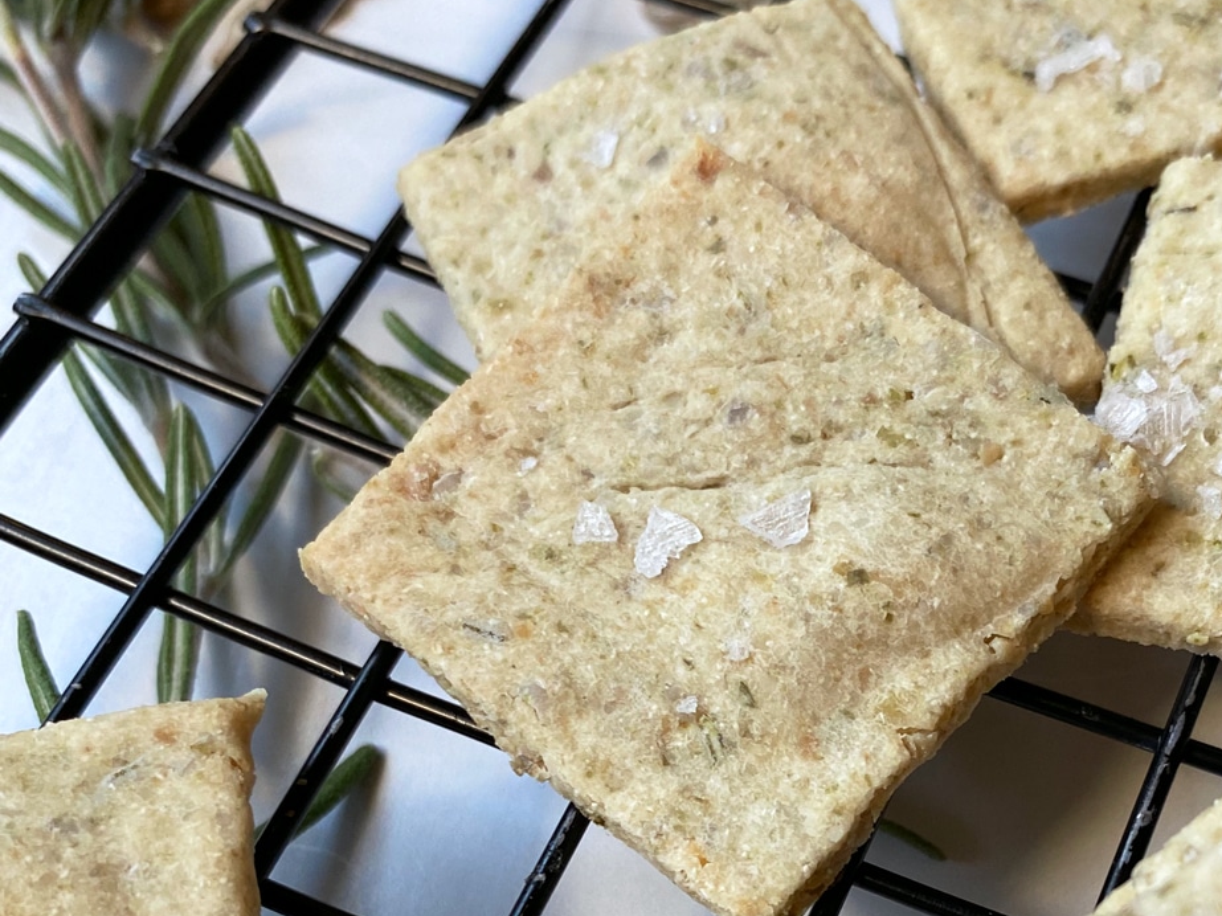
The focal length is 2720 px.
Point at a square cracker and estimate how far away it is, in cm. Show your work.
Location: (742, 612)
Opposite edges: (360, 618), (1111, 441)
Size in pixels = √((1111 - 360)² + (618 - 441)²) = 772 px
Real size ≈ 5.7 cm
Depth = focal length × real size / size in pixels = 2720 × 5.7 / 772 = 20.1 cm
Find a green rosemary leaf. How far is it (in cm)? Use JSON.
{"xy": [191, 44], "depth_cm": 24.5}
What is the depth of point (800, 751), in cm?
19.5
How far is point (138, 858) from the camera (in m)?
0.194
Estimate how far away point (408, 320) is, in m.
0.250
